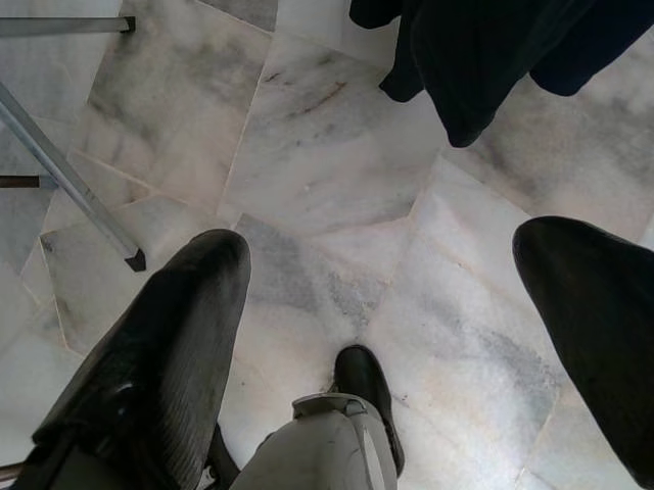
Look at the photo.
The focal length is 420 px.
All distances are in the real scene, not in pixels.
Input: What's the as-the-crow-flies distance from the point at (436,272) to the point at (272,238)?
Output: About 254 millimetres.
Input: Could you work out the distance between the point at (34,151) and the point at (164,327)?
Output: About 563 millimetres.
Input: I'm wondering how far the point at (10,184) is from the point at (444,211).
Output: About 694 millimetres.
Input: quick q: the point at (164,327) farther from cam than the point at (436,272)? (yes/no)
Output: No.
Input: What's the camera depth reading for the point at (499,425)?
Output: About 556 millimetres.
